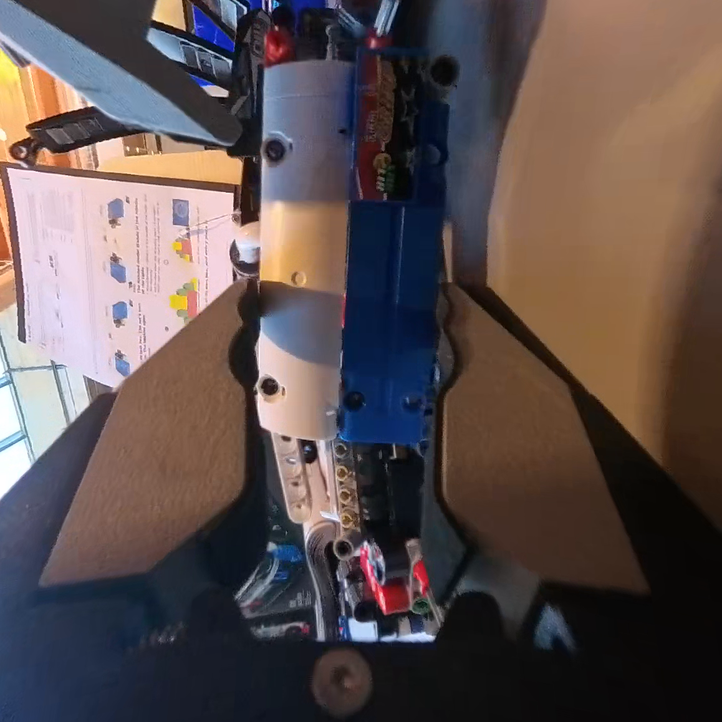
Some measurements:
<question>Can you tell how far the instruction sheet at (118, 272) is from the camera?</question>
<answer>64.4 cm.</answer>
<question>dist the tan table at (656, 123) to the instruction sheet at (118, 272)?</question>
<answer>68.2 cm.</answer>
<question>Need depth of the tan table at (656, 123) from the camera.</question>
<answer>7.3 cm.</answer>
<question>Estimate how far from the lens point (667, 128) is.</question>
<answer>7.2 cm.</answer>
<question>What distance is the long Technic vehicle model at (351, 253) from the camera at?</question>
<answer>12.7 cm.</answer>
